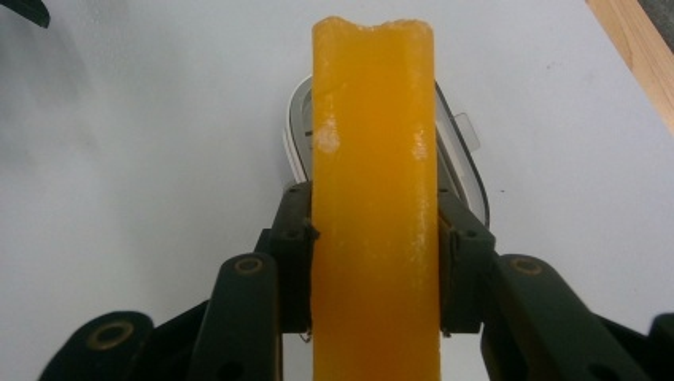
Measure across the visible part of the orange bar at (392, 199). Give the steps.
Actual size ≈ 2.8 cm
Endpoints: (313, 199), (436, 199)
Size in pixels = 436 − 313 = 123 px
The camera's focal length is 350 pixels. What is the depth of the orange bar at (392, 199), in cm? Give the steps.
Distance = focal length × actual size / size in pixels = 350 × 2.8 / 123 = 8.0 cm
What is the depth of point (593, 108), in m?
0.242
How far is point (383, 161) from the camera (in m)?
0.078
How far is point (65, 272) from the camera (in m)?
0.214
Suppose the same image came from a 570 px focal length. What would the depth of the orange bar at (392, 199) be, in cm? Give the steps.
Distance = focal length × actual size / size in pixels = 570 × 2.8 / 123 = 13.0 cm
